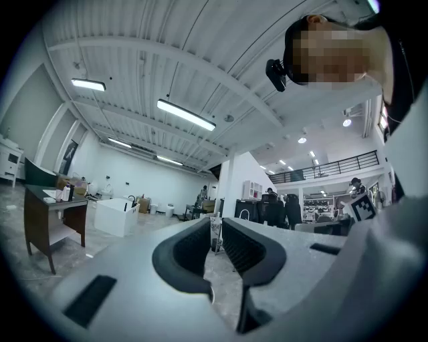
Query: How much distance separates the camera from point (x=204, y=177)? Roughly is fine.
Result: Point (x=204, y=177) sits about 565 cm away.
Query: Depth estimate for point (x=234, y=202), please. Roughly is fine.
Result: That's 242 cm.
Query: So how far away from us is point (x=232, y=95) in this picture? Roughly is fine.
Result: 144 cm, roughly.
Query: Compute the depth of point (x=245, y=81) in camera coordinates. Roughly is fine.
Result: That's 118 cm.
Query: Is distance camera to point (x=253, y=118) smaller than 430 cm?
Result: Yes.
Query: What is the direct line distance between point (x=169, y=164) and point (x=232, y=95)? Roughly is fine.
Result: Just about 423 cm.
